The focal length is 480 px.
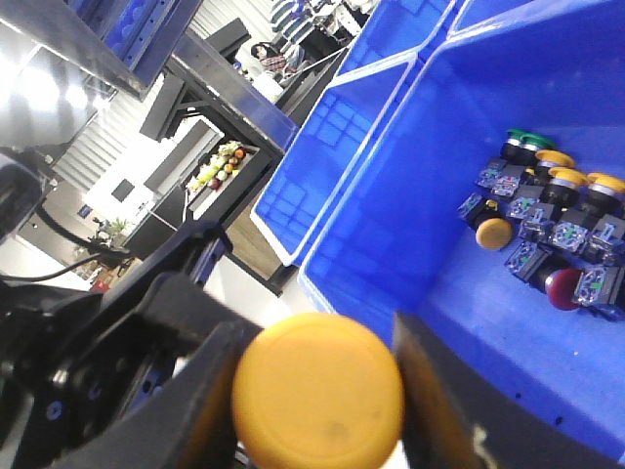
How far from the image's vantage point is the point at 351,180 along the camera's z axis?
60.3 cm

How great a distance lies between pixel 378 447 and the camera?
0.294 ft

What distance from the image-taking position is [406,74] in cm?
60.5

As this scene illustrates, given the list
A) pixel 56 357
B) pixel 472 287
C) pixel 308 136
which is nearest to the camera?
pixel 56 357

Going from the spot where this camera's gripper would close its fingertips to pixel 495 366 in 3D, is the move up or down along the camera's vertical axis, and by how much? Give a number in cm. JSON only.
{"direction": "down", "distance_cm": 10.4}

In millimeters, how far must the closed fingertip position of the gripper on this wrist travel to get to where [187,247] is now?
105

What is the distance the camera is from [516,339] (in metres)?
0.455

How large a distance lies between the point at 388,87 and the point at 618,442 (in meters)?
0.562

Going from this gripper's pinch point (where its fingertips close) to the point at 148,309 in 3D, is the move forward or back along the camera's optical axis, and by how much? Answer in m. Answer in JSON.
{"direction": "forward", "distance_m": 0.059}

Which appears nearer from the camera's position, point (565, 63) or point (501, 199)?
point (565, 63)

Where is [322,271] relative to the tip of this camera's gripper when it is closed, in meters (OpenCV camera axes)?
(0.013, 0.024, 0.445)

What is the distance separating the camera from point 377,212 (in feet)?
1.859

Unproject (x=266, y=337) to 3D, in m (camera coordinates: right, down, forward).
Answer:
(-0.009, 0.024, 0.101)

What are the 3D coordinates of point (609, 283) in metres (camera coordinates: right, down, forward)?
(0.232, 0.047, 0.375)

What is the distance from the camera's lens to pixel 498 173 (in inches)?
21.85

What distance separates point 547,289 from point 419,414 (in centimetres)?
37.2

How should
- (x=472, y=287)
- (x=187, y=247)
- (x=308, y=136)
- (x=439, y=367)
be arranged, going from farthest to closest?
(x=308, y=136) → (x=472, y=287) → (x=187, y=247) → (x=439, y=367)

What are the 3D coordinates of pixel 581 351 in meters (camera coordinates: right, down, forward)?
(0.221, 0.104, 0.394)

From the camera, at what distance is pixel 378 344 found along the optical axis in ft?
0.336

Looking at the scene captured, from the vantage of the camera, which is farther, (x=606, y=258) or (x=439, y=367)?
(x=606, y=258)

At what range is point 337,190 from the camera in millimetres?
602

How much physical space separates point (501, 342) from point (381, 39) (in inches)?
27.31

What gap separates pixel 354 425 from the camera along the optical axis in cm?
9.1

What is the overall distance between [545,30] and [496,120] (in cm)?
17.7

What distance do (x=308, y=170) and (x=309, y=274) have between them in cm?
47.1

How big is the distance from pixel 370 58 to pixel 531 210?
1.938 feet

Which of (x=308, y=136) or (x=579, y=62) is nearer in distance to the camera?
(x=579, y=62)
